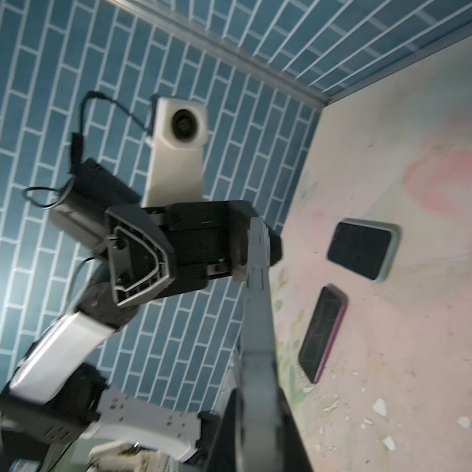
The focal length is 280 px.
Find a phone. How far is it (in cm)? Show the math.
Pixel: (330, 306)
Edges: (306, 374), (337, 289)
Size in the image = √((337 − 306)² + (374 − 289)²) = 90 px
Physical size ≈ 15.1 cm
Distance from the camera = focal length × physical size / size in the image = 280 × 15.1 / 90 = 47.0 cm
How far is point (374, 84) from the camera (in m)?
0.53
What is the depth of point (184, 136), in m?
0.19
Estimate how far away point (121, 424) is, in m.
0.44
